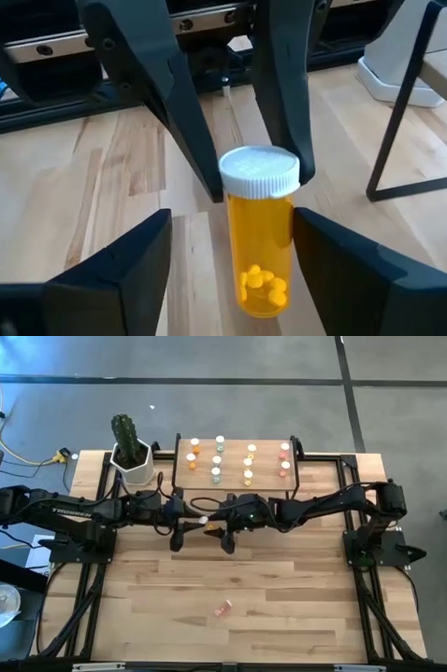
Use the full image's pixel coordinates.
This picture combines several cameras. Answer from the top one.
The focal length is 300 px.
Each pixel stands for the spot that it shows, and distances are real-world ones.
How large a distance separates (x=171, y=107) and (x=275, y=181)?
40 mm

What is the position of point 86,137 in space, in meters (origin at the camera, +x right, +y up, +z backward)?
(-0.199, 0.044, -0.425)

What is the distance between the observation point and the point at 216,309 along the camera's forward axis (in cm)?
24.5

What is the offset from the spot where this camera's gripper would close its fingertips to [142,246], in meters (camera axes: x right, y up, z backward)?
(-0.025, -0.001, 0.036)

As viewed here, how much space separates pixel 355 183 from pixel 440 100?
0.17 metres

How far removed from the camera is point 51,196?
0.35 meters

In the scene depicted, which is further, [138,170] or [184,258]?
[138,170]

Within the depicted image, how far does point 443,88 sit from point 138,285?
202 millimetres

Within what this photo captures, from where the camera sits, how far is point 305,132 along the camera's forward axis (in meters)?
0.11

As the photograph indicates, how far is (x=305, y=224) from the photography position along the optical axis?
94mm

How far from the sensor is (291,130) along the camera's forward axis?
109 mm

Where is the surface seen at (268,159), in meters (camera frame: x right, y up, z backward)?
(0.015, 0.003, -0.101)

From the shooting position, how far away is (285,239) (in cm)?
10.2

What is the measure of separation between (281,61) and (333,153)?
0.26 m

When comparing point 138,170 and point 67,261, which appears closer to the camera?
point 67,261

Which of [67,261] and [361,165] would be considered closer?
[67,261]

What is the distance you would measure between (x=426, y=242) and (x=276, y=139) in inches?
8.78

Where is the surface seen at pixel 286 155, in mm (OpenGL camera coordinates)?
(21, 4, -103)

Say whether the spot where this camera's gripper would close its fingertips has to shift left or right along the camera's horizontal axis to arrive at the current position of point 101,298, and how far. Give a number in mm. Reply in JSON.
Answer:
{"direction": "left", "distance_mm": 25}

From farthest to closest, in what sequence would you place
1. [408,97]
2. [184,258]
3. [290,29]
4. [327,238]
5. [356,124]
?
1. [356,124]
2. [184,258]
3. [408,97]
4. [290,29]
5. [327,238]

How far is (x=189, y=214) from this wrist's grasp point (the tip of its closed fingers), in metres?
0.21

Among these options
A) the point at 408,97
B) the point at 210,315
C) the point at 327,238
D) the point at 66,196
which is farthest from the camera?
the point at 66,196

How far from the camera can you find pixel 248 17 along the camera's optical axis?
12.3cm

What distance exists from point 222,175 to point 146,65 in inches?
1.65

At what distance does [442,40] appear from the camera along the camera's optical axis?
7.54 inches

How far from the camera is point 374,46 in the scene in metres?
0.39

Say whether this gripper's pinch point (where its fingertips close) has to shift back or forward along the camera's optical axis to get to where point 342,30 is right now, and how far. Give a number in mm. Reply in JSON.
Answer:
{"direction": "forward", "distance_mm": 23}
